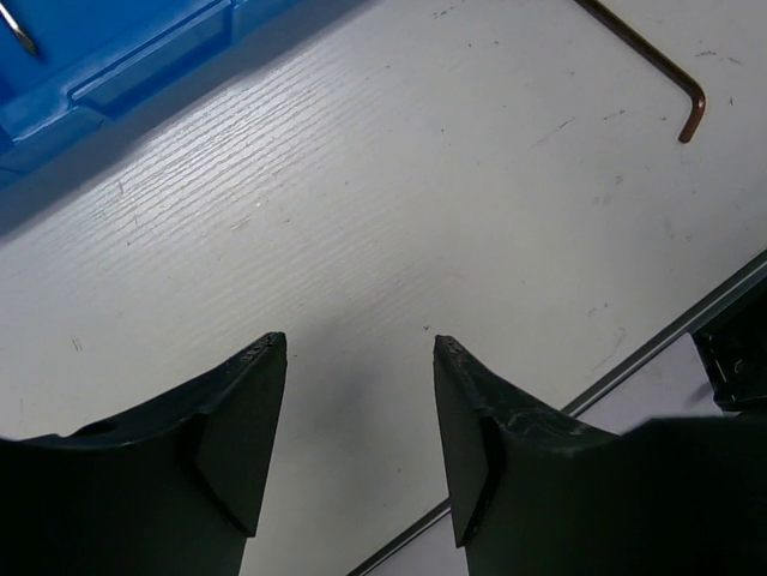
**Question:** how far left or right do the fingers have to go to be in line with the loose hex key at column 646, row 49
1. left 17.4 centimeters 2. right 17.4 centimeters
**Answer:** 2

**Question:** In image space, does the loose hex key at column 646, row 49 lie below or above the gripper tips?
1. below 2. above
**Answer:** 2

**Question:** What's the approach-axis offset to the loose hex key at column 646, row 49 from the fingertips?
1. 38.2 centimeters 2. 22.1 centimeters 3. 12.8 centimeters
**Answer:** 2

